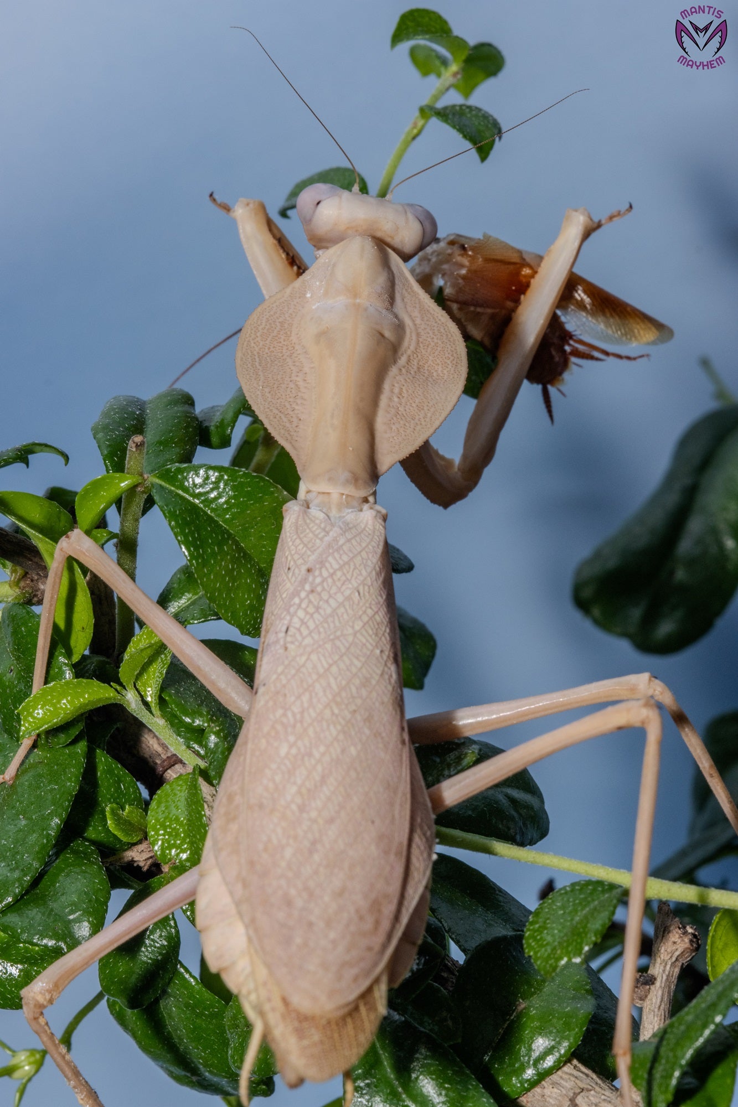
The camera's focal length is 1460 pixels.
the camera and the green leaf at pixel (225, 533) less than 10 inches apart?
yep
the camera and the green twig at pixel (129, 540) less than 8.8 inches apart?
yep
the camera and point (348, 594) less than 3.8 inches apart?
nope
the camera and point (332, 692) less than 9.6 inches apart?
yep
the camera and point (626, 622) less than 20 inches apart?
yep
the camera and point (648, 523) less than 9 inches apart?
yep
